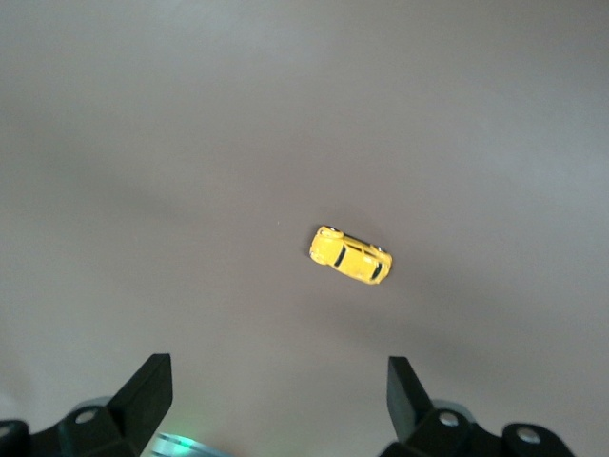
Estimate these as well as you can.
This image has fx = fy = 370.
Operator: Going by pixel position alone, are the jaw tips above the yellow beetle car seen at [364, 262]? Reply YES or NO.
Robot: NO.
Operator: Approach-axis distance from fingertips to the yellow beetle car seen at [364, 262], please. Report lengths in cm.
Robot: 28.4
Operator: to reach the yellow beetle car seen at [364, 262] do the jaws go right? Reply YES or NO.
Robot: YES.
